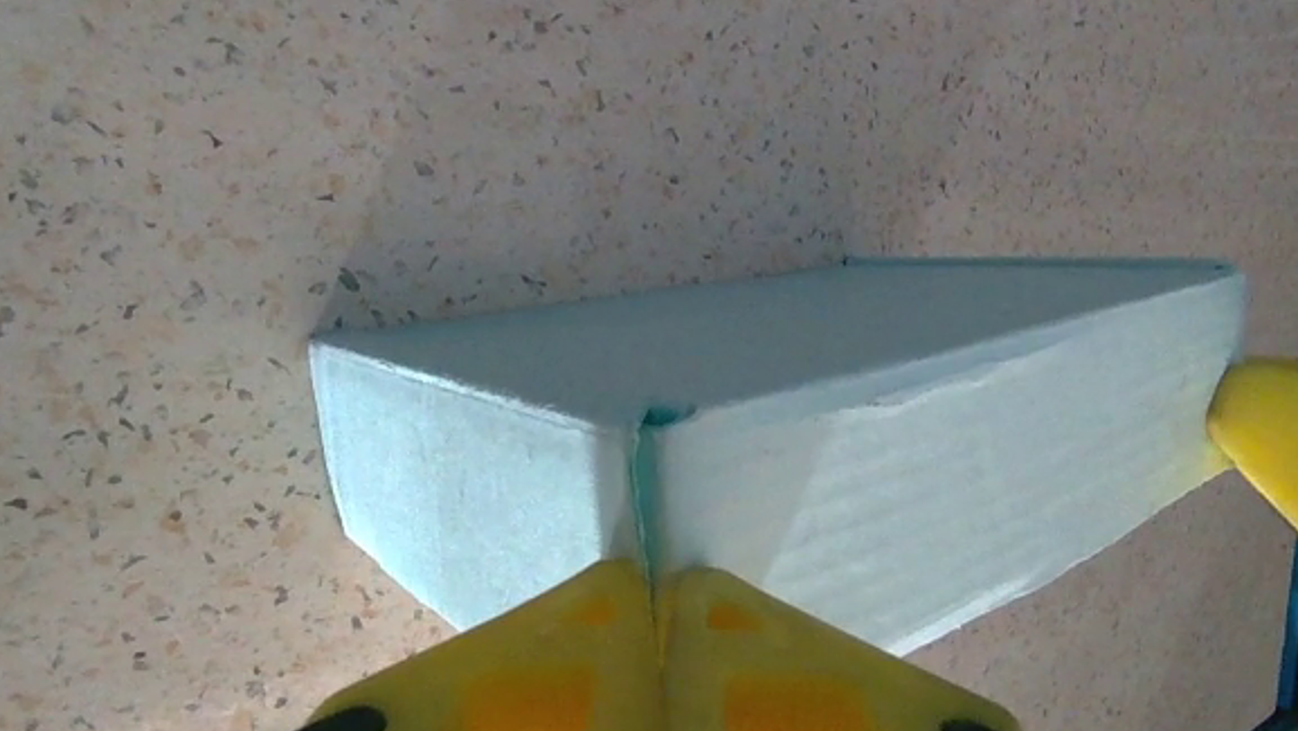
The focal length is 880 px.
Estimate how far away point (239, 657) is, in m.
0.16
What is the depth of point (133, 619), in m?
0.15
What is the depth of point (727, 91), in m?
0.22
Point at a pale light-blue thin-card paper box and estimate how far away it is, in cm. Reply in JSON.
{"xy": [896, 441], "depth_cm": 11.2}
